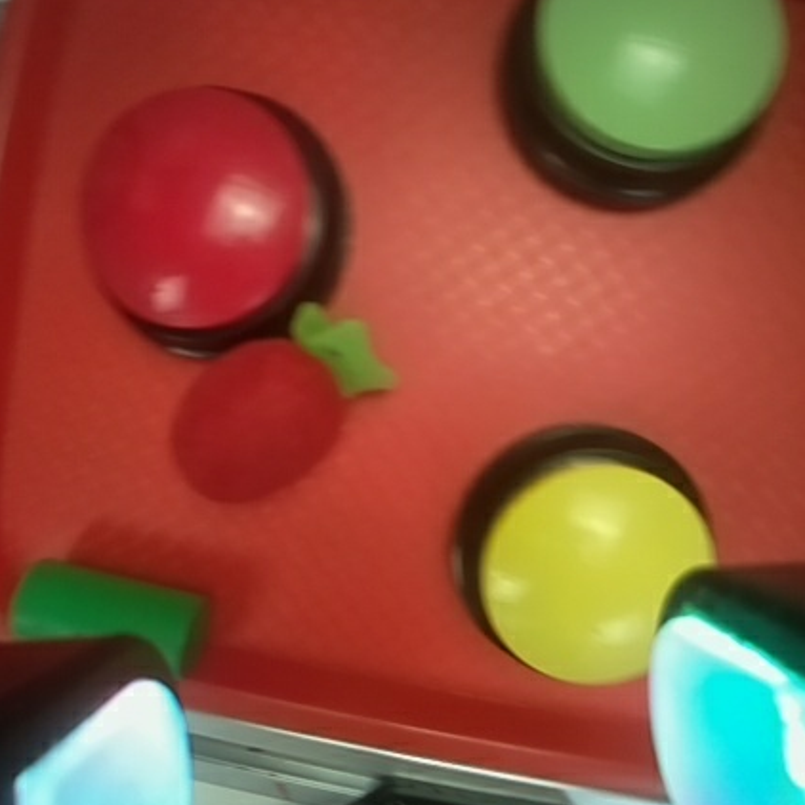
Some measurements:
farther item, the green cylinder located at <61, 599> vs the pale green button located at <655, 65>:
green cylinder
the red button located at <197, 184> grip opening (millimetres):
69
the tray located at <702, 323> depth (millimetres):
207
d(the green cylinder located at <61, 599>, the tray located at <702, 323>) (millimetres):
228
